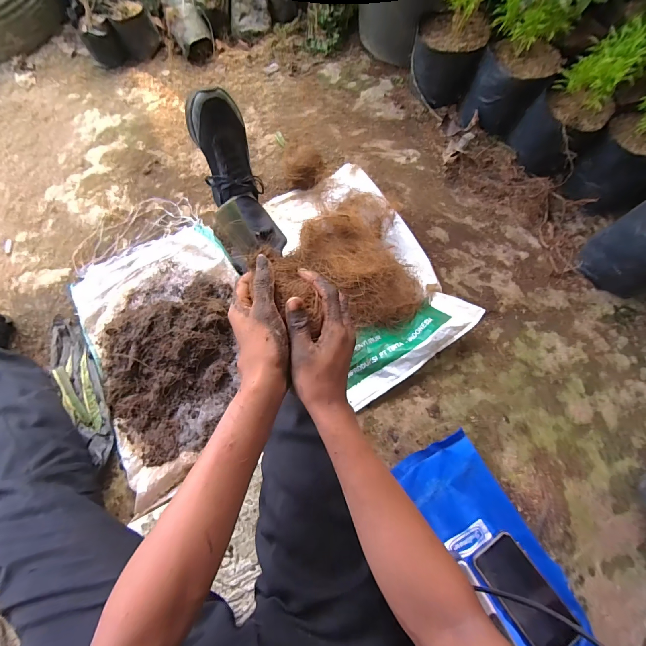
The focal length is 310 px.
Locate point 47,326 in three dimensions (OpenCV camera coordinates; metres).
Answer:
(-0.584, 0.008, 0.663)

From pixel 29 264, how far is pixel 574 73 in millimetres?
1169

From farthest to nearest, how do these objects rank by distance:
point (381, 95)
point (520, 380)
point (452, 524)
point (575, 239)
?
point (381, 95)
point (575, 239)
point (520, 380)
point (452, 524)

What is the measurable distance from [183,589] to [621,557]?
720 mm

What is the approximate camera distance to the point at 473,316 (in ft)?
1.97

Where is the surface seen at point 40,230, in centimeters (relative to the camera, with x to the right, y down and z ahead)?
(-66.3, -21.7, 73.6)

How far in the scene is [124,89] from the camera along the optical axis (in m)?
0.84

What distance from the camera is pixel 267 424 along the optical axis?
0.958ft

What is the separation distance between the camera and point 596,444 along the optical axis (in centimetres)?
59.7

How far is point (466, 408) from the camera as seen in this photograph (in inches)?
23.94

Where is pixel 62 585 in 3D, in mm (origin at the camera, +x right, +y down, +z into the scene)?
(-309, 311, 372)

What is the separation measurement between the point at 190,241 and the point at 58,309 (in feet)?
1.02

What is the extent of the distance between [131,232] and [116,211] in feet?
0.22

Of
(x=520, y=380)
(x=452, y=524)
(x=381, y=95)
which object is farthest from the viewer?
(x=381, y=95)

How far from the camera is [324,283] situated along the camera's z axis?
30.4 cm

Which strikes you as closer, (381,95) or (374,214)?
(374,214)

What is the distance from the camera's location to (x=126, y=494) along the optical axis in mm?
565

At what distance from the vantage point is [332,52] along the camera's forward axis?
0.88 meters

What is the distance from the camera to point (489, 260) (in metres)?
0.70

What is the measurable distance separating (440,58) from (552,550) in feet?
3.25

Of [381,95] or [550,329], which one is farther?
[381,95]

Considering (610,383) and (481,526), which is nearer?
(481,526)

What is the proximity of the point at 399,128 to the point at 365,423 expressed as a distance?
2.389ft
